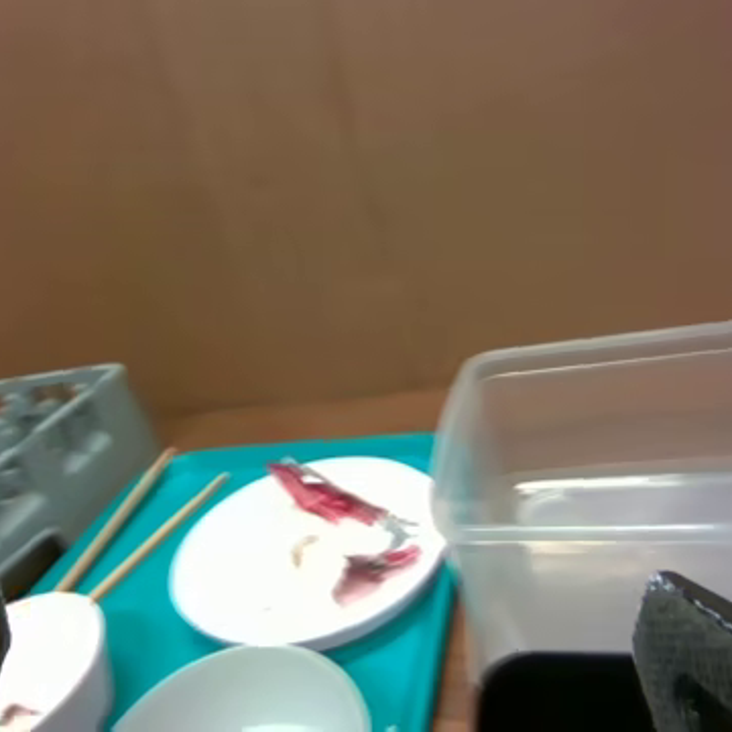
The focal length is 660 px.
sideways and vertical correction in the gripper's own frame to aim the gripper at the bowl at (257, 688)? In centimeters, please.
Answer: 3.1 left, then 20.7 down
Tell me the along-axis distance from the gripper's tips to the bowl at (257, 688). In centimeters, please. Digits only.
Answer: 15.5
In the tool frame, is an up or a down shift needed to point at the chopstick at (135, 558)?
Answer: down
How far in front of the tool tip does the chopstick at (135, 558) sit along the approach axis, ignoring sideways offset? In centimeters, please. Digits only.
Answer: 31.6
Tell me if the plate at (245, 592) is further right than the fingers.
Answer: no
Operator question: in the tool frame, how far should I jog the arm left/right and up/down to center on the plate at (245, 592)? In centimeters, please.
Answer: 4.8 left, then 23.7 down
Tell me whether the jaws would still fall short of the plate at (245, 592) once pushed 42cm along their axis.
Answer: no
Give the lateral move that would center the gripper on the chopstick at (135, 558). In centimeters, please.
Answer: 13.9 left
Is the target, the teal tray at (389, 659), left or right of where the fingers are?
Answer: right
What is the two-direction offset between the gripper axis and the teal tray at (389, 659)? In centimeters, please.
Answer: 3.7 right, then 21.7 down
